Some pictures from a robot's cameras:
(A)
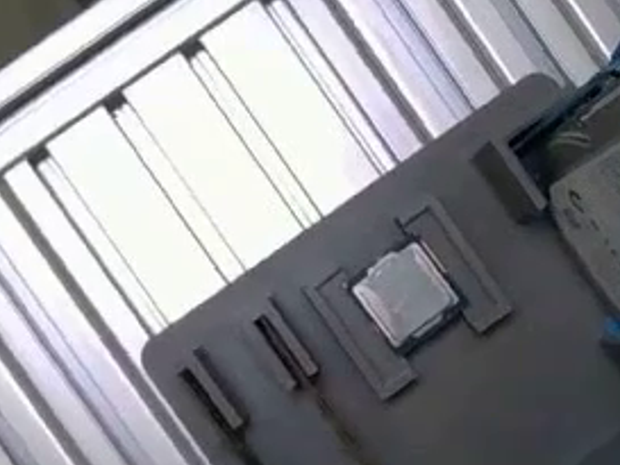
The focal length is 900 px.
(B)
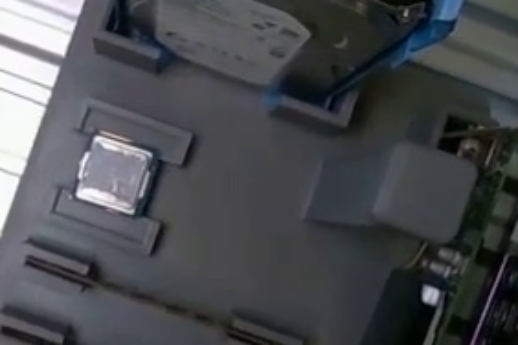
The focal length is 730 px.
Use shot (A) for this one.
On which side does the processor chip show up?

Right

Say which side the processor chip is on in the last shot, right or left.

Left

